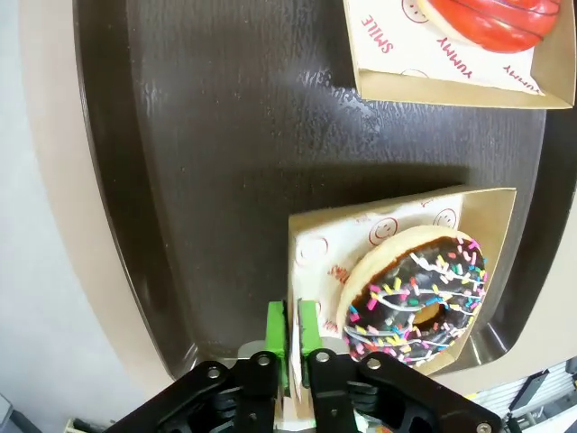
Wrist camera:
Q1. What depth does the camera see the point at (348, 414) at? Reply in plain English.
A1. Around 74 millimeters.

Q2. camera to the point at (355, 42) longer than camera to the point at (394, 170)? Write 1 for yes and 0 for no.
A2. 0

Q3. The point at (189, 231): more than 300 millimeters from the lens or not? Write 1 for yes and 0 for no.
A3. 0

